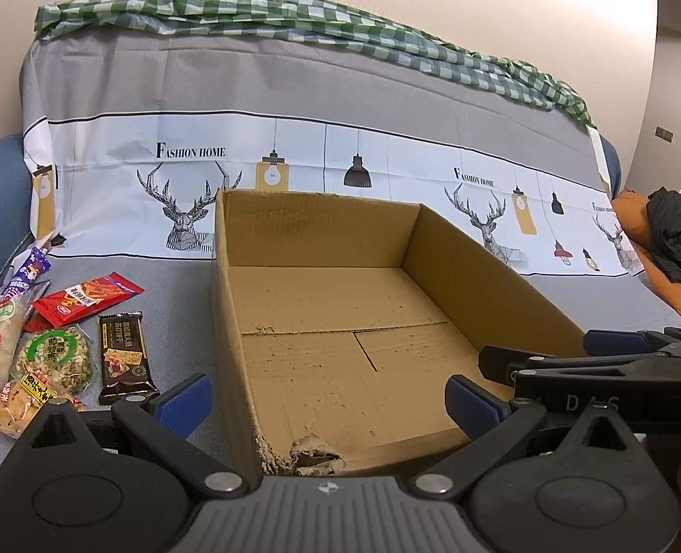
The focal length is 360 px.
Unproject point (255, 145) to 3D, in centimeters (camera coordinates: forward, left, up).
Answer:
(60.8, 15.2, 23.8)

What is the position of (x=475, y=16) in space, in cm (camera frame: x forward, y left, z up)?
(81.4, -41.1, 78.7)

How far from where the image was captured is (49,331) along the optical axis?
267 millimetres

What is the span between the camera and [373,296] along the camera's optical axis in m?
0.452

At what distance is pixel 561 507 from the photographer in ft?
0.148

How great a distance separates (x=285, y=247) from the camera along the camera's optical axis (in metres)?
0.456

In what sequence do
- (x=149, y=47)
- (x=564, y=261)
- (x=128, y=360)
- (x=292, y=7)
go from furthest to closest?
1. (x=564, y=261)
2. (x=292, y=7)
3. (x=149, y=47)
4. (x=128, y=360)

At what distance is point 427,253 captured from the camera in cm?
48.4

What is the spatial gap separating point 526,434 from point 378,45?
0.777 meters

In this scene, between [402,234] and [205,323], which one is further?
[402,234]

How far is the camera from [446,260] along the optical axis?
0.451 metres

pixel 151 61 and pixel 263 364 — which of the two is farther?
pixel 151 61

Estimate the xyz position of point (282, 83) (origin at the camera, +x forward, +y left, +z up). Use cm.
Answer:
(60.0, 10.6, 36.3)

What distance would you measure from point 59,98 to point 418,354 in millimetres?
704

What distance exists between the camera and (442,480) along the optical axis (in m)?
0.059

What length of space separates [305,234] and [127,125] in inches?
15.56

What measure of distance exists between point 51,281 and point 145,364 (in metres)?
0.227

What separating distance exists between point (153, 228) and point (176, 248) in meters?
0.074

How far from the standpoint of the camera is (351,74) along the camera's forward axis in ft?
2.122

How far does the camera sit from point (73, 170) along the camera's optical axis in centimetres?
48.3

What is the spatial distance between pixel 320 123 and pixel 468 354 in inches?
19.54

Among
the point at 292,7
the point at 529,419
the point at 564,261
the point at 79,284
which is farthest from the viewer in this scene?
the point at 564,261

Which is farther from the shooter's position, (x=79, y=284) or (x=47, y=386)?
(x=79, y=284)
